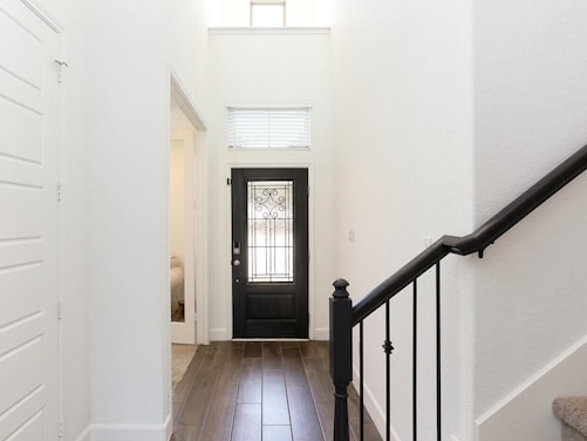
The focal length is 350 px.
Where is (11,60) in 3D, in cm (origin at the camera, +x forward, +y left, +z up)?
(146, 123, 70)

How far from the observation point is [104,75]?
212 cm

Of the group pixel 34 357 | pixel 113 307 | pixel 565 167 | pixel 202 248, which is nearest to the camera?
pixel 565 167

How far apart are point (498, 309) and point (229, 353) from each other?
117 inches

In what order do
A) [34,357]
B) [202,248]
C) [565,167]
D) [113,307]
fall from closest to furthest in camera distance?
1. [565,167]
2. [34,357]
3. [113,307]
4. [202,248]

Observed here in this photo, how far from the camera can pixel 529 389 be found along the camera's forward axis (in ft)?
4.52

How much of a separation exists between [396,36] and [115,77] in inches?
68.0

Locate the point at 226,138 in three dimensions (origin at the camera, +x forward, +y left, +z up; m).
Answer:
(4.15, 0.80, 0.97)

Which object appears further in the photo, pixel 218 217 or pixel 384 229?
pixel 218 217

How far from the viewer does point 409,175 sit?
1987mm

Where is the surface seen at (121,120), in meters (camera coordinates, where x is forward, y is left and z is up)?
(2.12, 1.07, 0.62)

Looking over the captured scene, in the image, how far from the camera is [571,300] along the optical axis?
4.62 feet

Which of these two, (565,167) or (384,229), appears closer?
(565,167)

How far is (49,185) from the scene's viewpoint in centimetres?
173

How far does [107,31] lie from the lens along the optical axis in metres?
2.13

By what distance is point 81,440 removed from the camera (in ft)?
6.48

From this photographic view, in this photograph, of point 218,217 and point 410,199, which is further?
point 218,217

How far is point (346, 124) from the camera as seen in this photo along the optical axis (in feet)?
11.4

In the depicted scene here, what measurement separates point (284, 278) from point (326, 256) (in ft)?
1.88

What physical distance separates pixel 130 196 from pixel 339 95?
100 inches

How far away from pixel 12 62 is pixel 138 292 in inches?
52.5

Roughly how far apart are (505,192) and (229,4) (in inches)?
212

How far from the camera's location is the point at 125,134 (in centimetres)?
212
